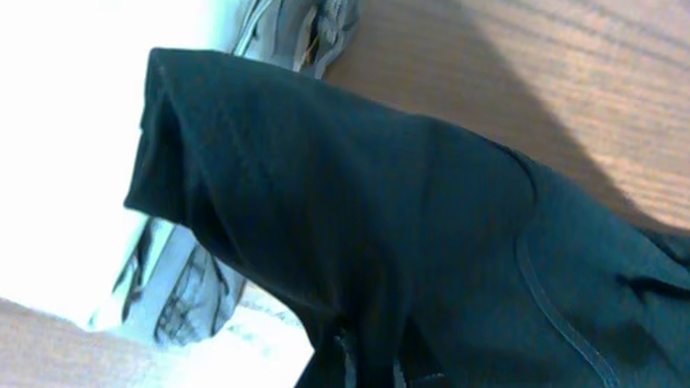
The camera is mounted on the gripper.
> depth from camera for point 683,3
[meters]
0.250m
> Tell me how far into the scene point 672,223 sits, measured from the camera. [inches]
9.7in
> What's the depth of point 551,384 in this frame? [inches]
8.4in
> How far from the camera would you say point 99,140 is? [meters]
0.170m
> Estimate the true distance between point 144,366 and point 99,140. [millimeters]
122mm
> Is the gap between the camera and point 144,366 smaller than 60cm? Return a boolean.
true
